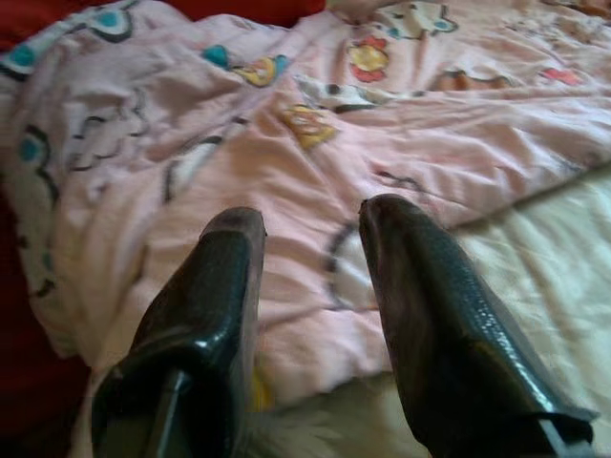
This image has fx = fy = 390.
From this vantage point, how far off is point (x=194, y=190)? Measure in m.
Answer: 0.365 metres
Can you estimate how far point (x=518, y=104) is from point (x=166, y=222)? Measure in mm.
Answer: 444 millimetres
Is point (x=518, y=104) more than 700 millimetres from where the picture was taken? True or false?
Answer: false
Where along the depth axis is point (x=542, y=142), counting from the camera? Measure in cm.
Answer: 40.7 centimetres
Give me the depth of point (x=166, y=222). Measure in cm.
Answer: 34.8 centimetres
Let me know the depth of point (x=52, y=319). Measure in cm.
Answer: 49.5 centimetres
